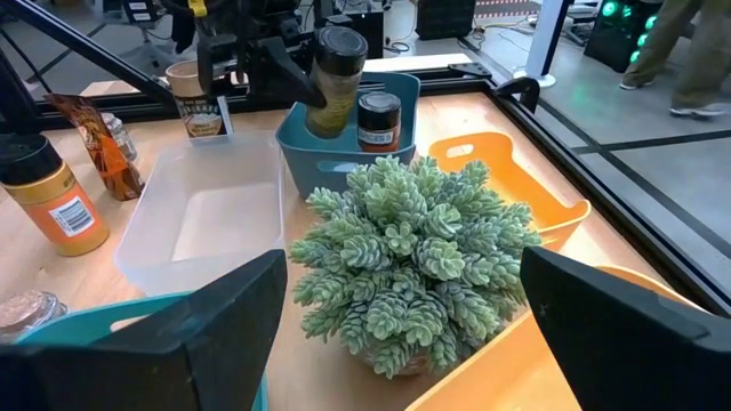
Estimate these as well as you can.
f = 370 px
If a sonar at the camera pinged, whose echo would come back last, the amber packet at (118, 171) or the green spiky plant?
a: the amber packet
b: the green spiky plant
a
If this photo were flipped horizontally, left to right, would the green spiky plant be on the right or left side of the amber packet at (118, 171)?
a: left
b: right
a
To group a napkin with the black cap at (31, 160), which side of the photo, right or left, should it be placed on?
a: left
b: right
a
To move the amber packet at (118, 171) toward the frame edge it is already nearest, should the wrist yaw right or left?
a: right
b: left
a
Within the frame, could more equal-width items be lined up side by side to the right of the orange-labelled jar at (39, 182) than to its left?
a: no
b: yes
b
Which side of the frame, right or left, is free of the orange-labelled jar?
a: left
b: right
b
